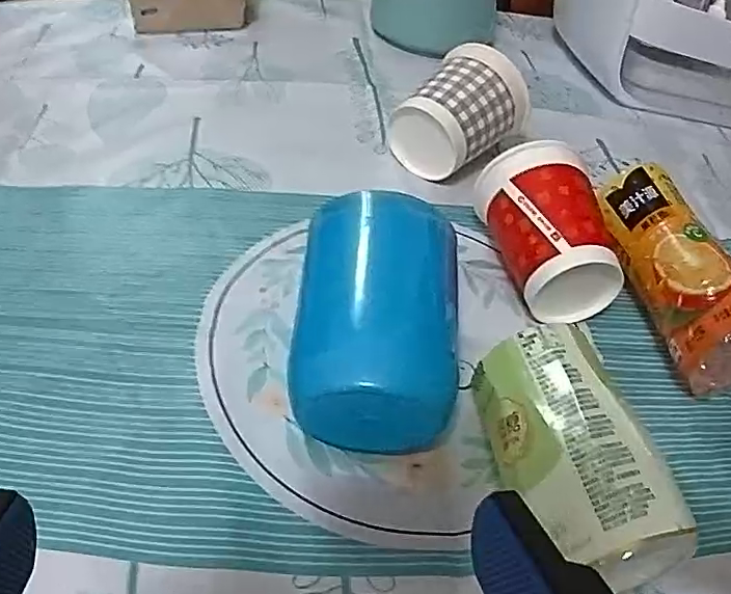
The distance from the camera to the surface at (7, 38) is 20 inches.
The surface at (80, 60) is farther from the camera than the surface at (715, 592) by 10 inches.
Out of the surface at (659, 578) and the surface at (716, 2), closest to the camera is the surface at (659, 578).
